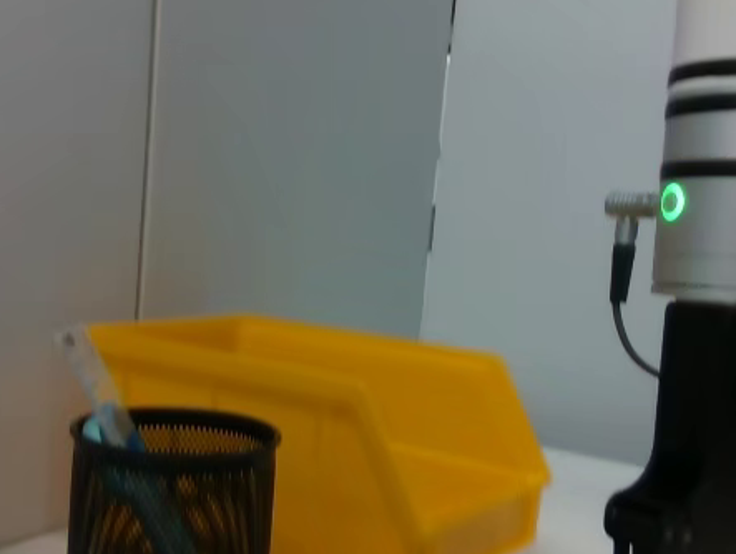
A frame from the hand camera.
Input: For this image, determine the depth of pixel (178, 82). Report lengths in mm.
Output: 619
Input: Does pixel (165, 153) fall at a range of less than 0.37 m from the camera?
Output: no
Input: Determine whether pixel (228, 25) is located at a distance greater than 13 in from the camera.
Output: yes
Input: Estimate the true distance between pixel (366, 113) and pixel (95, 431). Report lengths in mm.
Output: 492
